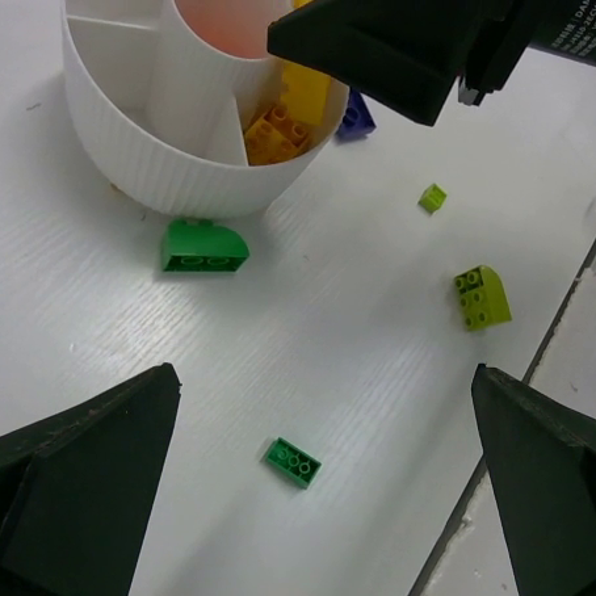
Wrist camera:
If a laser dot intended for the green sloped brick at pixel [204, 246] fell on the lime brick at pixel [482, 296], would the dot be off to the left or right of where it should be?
right
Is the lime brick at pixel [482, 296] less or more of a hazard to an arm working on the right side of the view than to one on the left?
more
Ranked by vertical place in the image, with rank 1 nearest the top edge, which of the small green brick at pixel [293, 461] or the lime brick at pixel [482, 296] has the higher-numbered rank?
the small green brick
